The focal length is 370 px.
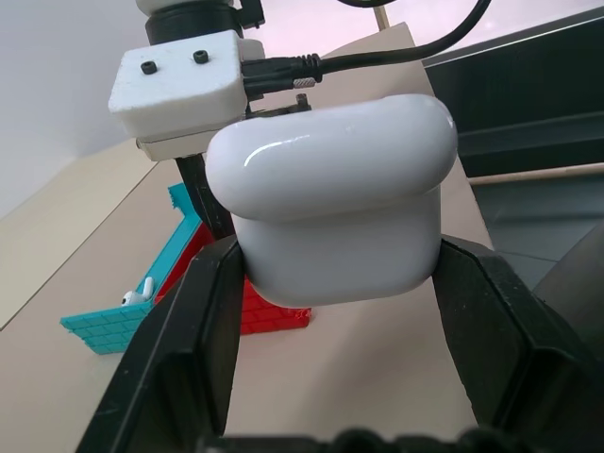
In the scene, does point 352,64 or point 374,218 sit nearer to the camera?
point 374,218

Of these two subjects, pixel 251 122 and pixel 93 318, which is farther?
pixel 93 318

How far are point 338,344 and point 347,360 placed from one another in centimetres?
1.0

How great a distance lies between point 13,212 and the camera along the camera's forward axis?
63.8 centimetres

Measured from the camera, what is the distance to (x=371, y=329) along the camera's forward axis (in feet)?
0.50

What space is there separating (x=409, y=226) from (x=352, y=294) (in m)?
0.02

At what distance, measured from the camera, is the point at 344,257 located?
8.7 centimetres

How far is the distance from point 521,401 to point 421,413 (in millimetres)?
56

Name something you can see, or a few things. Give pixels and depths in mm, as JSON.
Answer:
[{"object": "white case", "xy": [330, 203], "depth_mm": 74}]

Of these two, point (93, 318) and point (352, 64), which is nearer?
point (352, 64)

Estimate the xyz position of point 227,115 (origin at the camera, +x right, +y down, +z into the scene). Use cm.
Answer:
(-2.5, -3.8, 12.4)

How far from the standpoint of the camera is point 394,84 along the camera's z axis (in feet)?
1.30

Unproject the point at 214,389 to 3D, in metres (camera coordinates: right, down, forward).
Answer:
(-0.016, 0.029, 0.066)

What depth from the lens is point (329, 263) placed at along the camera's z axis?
88 mm

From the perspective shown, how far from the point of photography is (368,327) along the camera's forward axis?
155 mm

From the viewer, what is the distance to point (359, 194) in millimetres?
73

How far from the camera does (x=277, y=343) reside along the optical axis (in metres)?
0.17

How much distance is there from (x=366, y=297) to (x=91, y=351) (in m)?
0.20
